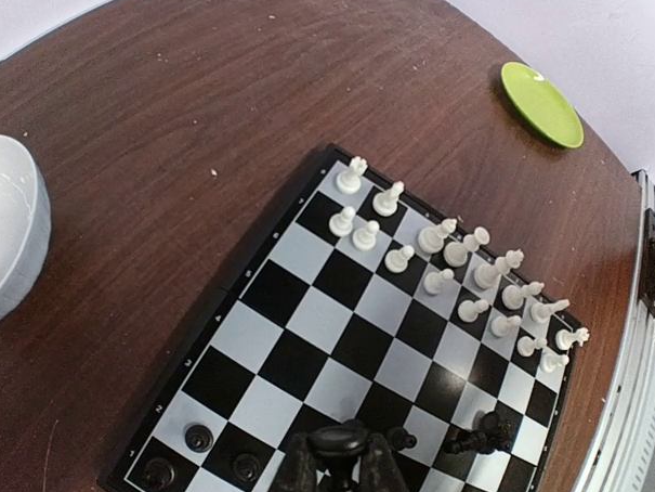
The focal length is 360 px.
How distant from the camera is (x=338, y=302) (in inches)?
8.92

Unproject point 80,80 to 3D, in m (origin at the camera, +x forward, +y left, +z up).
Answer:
(0.261, 0.227, 0.154)

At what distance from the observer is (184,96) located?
280 millimetres

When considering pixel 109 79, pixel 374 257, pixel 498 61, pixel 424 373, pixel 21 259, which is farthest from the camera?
pixel 498 61

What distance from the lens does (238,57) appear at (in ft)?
1.031

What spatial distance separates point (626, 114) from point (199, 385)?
0.706 m

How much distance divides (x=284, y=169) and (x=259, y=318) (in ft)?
0.396

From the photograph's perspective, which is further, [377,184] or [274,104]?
[274,104]

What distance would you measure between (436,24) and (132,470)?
1.953 ft

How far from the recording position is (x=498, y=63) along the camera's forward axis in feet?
1.486

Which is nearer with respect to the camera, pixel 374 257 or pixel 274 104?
pixel 374 257

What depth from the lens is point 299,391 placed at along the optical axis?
198 millimetres

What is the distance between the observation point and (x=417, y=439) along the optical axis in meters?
0.202

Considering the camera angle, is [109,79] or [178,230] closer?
[178,230]

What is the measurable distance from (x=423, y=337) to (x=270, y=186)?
0.153m

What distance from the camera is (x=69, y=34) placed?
281 millimetres

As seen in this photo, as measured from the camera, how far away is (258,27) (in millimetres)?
342

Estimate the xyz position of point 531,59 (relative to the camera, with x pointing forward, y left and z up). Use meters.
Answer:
(0.506, -0.347, 0.326)

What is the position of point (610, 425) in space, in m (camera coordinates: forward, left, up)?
(0.265, -0.291, -0.181)

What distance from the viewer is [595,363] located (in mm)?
288

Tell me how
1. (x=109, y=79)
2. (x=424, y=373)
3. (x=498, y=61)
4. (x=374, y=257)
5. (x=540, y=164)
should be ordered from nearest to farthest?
(x=424, y=373)
(x=374, y=257)
(x=109, y=79)
(x=540, y=164)
(x=498, y=61)

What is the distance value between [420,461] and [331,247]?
0.496 feet

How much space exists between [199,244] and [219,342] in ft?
0.234
